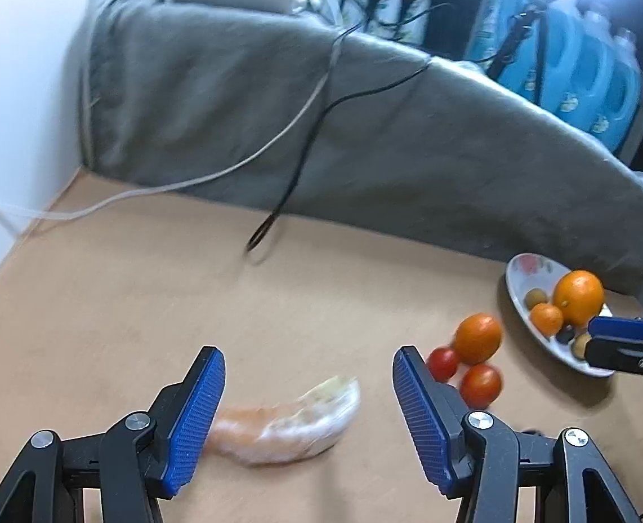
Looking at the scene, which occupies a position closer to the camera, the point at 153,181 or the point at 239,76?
the point at 239,76

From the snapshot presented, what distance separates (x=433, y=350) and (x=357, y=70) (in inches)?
9.28

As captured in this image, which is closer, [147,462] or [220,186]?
[147,462]

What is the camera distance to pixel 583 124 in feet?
1.657

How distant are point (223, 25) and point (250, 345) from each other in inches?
10.13

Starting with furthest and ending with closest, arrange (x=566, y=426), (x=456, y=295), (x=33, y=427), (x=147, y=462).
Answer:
1. (x=456, y=295)
2. (x=566, y=426)
3. (x=33, y=427)
4. (x=147, y=462)

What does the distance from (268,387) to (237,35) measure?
0.894 ft

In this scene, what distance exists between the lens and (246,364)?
21.0 centimetres

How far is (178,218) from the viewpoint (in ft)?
0.994

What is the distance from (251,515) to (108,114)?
1.133 feet

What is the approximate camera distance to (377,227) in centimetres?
36.8

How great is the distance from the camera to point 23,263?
0.205m

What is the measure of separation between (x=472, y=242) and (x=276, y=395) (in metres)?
0.293

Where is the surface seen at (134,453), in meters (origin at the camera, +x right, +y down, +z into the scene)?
(-0.041, 0.042, 0.060)

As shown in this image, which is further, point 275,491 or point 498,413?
point 498,413

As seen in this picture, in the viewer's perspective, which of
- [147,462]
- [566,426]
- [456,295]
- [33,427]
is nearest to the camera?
[147,462]

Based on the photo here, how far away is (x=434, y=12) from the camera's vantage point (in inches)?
24.11

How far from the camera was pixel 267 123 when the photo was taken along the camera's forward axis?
0.296 m

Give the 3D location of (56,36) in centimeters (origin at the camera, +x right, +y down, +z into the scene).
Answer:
(-22.2, -19.2, 17.9)

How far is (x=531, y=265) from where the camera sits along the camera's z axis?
36.4cm

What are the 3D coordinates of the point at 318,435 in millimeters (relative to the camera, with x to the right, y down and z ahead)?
(-1, 92, 167)

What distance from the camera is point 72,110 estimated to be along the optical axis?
0.818ft

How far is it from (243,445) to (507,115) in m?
0.347
